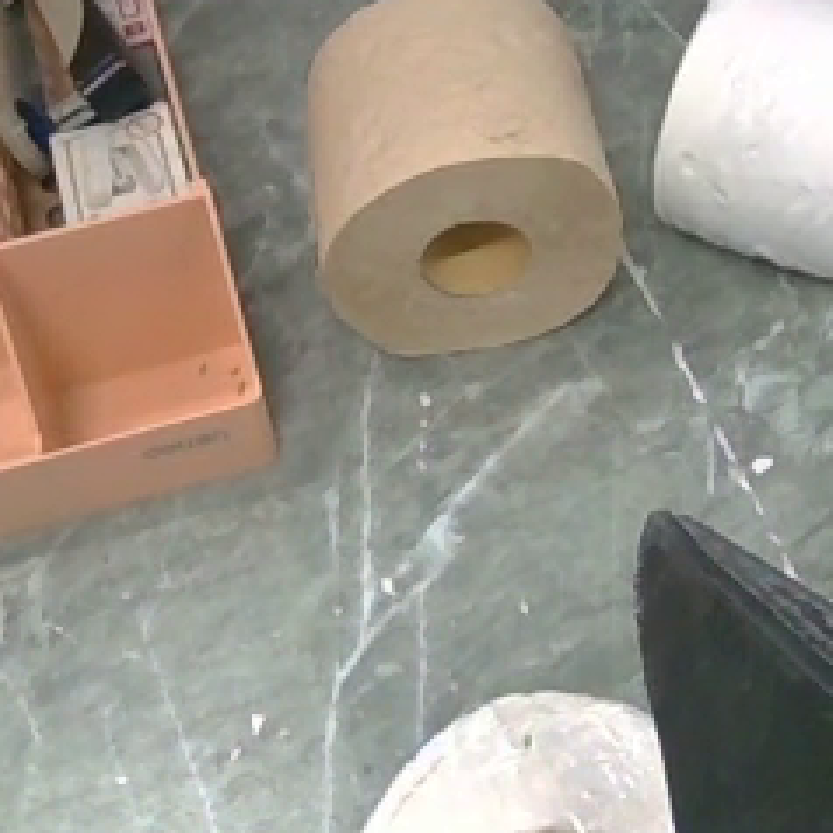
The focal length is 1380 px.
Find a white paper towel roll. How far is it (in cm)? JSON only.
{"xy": [792, 166], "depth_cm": 49.8}
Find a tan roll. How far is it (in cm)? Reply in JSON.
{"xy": [463, 194], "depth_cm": 48.4}
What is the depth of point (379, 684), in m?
0.469
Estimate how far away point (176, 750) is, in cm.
46.3
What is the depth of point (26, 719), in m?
0.477
